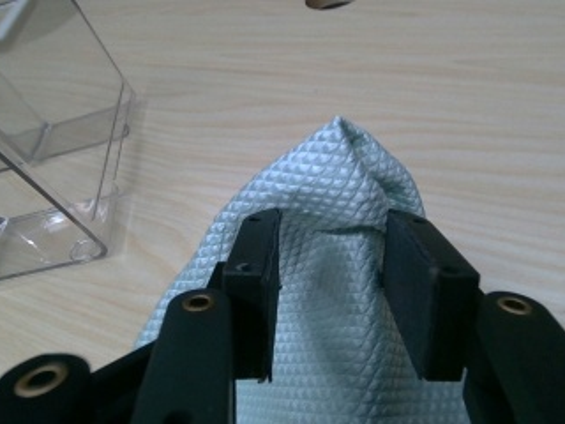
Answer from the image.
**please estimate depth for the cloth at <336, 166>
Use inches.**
The cloth at <336, 166> sits about 3.7 inches away.

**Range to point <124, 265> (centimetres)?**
It's 20.4 centimetres away.

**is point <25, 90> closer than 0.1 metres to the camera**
nope

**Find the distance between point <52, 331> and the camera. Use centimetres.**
The depth is 19.0 centimetres.

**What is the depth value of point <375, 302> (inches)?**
About 3.7 inches.

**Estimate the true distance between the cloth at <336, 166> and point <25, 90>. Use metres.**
About 0.380 metres apart.

